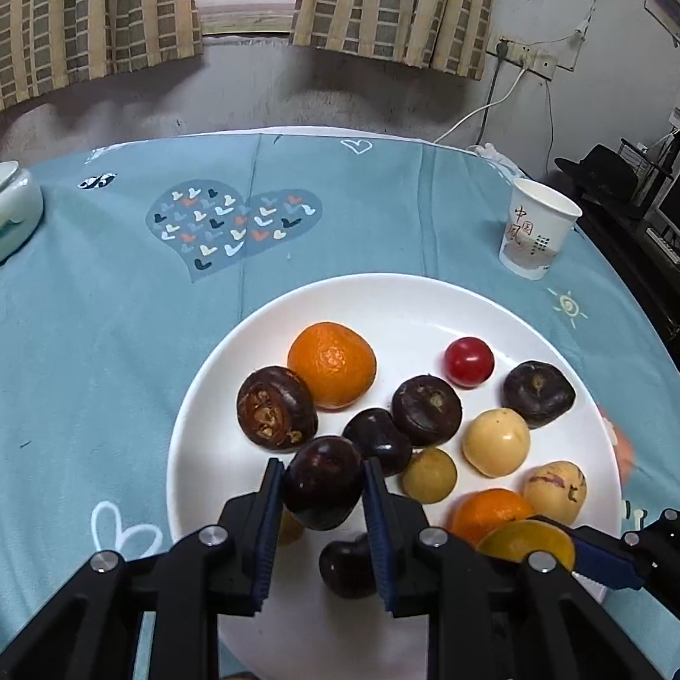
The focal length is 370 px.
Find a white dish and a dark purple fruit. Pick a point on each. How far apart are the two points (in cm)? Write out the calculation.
White dish: pixel (339, 657), depth ≈ 12.7 cm
Dark purple fruit: pixel (322, 476), depth ≈ 10.6 cm
Offset in the image plane ≈ 9.7 cm
Depth offset = 12.7 - 10.6 = 2.1 cm
Straight-line distance = √(offset in the image plane² + depth offset²) = √(9.7² + 2.1²) = 9.9 cm
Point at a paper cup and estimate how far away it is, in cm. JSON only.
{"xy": [540, 222], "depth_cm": 25.6}
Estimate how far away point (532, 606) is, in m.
0.052
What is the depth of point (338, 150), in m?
0.391
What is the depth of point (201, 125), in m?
0.755
